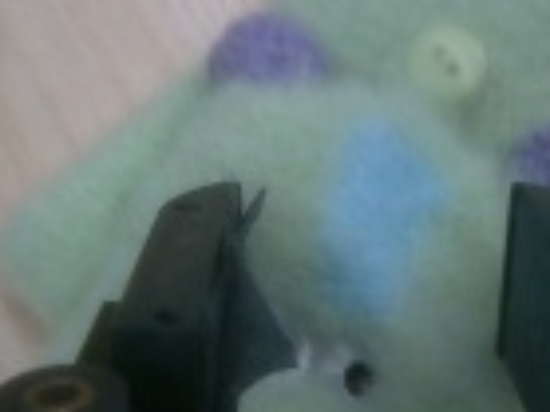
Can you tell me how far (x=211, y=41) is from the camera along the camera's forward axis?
5.63 inches

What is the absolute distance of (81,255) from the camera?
131 millimetres

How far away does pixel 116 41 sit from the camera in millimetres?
143

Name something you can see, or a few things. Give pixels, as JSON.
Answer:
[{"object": "fuzzy green mitten", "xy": [409, 295]}]

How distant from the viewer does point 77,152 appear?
0.138 m

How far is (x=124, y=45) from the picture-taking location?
14.3 cm

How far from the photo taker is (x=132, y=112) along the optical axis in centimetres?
13.9

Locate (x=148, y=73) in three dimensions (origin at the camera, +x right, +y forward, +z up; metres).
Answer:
(-0.021, 0.142, 0.022)

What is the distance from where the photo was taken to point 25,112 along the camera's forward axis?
5.50 inches

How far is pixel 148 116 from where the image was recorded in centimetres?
13.9
